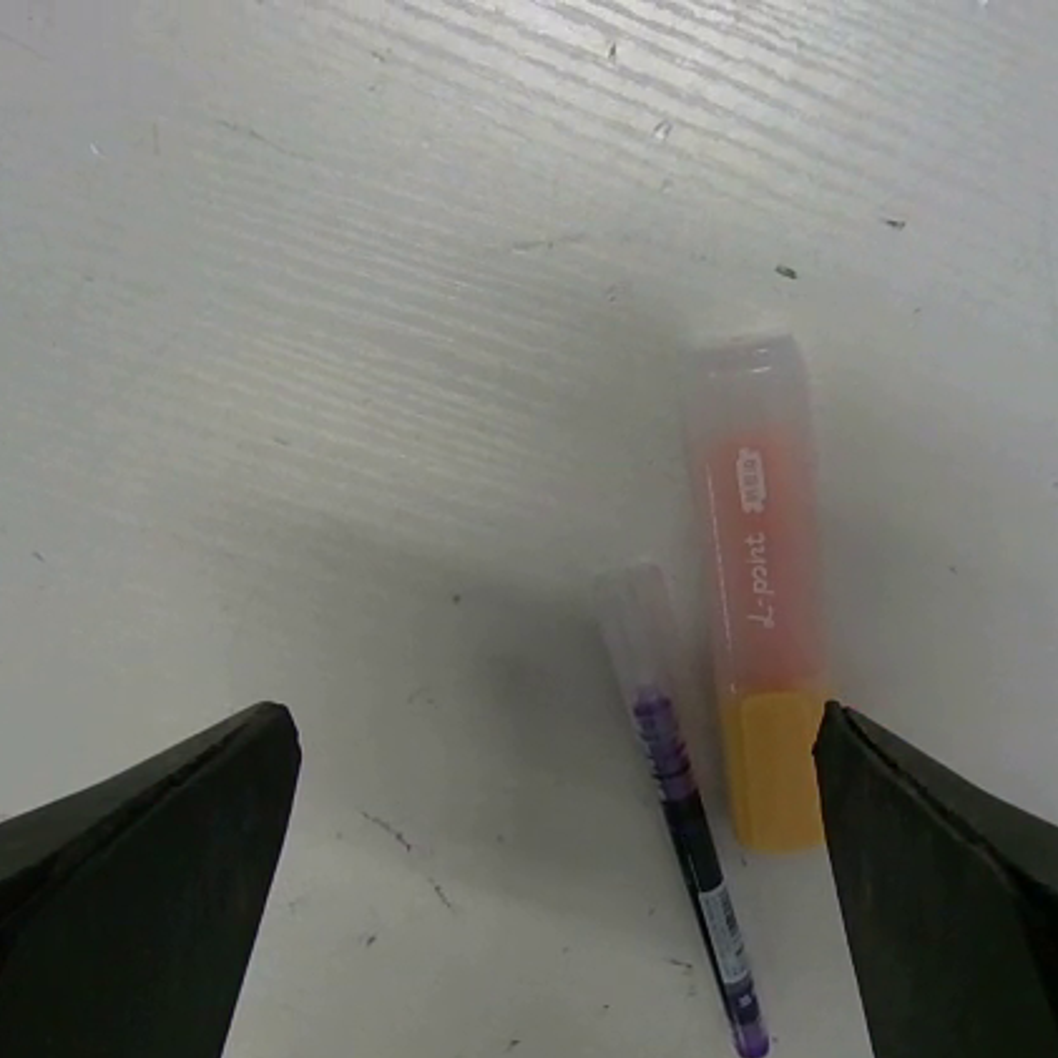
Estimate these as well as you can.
Question: For my lab report, what is the width of the pink-orange marker?
A: 49mm
B: 23mm
Answer: B: 23mm

Question: How long do you think the pink-orange marker is?
A: 244mm
B: 113mm
C: 523mm
Answer: B: 113mm

Question: Tell me the distance from the viewpoint to the pink-orange marker.
A: 137mm
B: 209mm
C: 319mm
D: 488mm
Answer: B: 209mm

Question: What depth does the camera see the thin purple pen at?
A: 114mm
B: 234mm
Answer: B: 234mm

